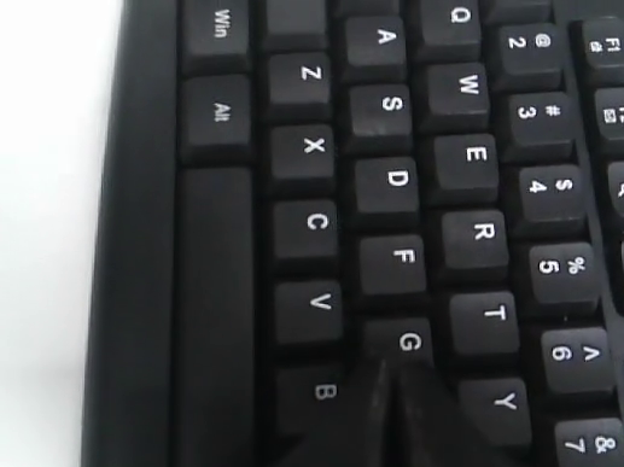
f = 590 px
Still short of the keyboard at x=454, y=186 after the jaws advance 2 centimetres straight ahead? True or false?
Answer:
true
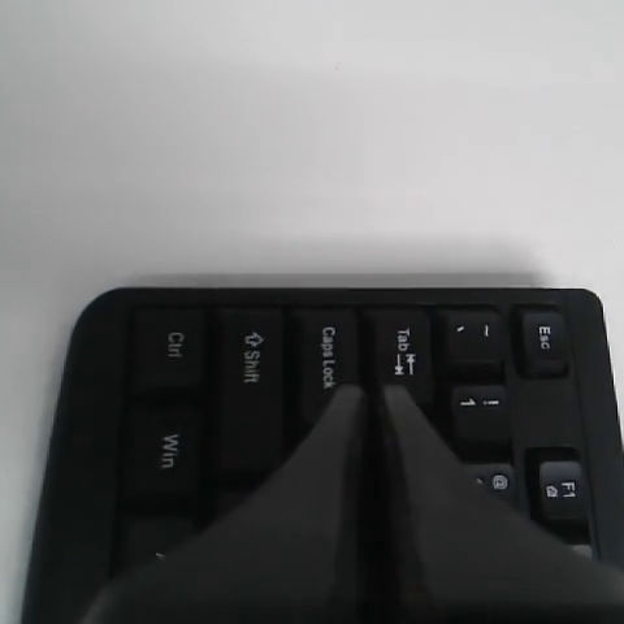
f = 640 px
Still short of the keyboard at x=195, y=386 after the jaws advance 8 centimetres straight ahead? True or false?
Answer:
false
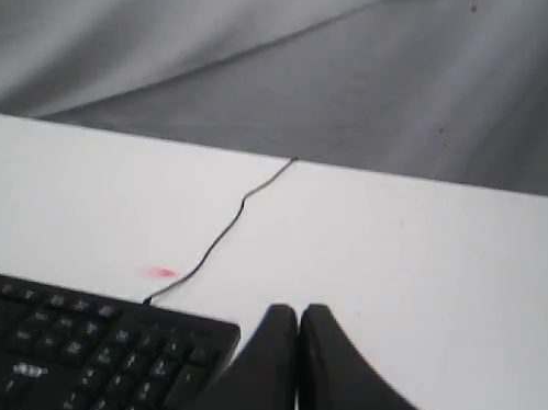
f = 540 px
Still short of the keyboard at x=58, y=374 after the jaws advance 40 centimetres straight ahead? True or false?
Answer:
false
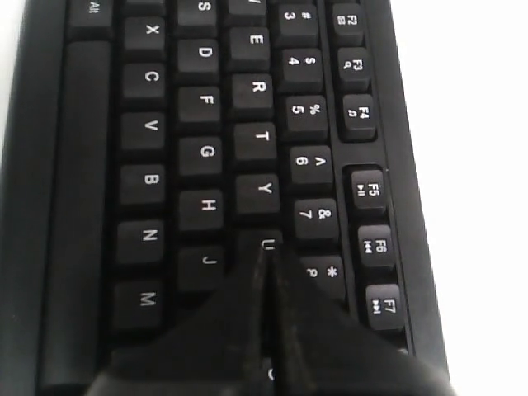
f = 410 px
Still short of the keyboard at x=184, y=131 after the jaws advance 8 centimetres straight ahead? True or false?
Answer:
false
